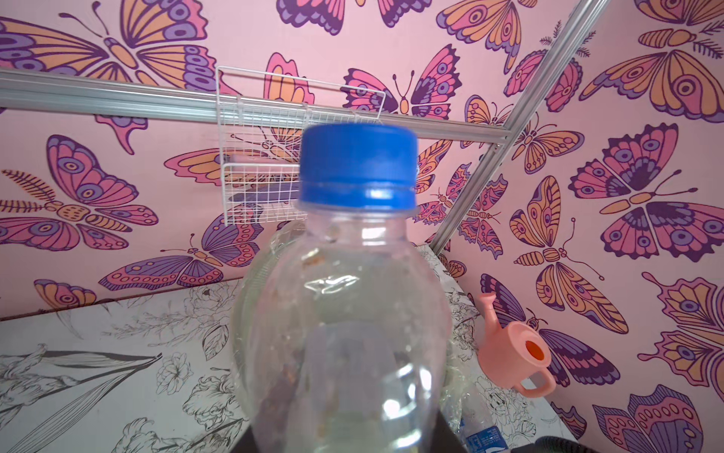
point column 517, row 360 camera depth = 54.2 centimeters
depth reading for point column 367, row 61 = 43.3 centimeters
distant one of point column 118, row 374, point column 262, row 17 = point column 118, row 374
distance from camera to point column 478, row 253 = 79.3 centimeters
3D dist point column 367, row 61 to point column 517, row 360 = 63.7 centimeters
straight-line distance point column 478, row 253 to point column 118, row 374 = 88.9 centimeters
